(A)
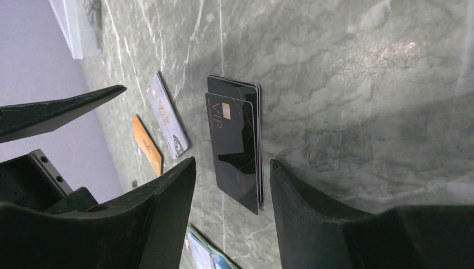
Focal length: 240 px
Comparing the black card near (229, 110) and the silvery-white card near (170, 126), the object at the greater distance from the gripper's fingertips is the silvery-white card.
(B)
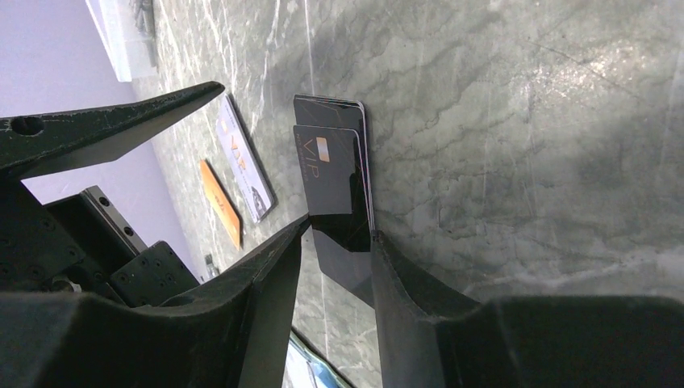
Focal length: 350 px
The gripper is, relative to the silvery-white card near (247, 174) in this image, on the right.
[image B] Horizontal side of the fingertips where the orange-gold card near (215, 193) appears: left
